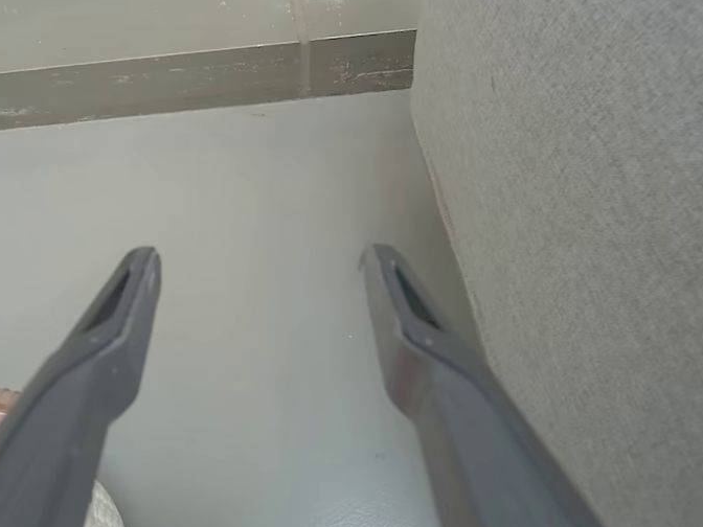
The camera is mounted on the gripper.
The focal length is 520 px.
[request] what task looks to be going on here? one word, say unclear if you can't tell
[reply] Unclear
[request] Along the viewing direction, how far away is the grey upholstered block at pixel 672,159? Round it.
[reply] 16 centimetres.
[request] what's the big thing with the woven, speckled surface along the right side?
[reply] a grey fabric-covered block or panel
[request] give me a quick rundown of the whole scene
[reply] Two dark grey gripper fingers are open over a smooth, pale grey surface with nothing between them. A grey fabric-covered piece fills the right side, and a scuffed ledge or trim runs along the top. Small parts of other things show at the lower left, mostly cut off or hidden by the finger.
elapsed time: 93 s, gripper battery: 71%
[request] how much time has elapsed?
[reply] 93 seconds have elapsed.
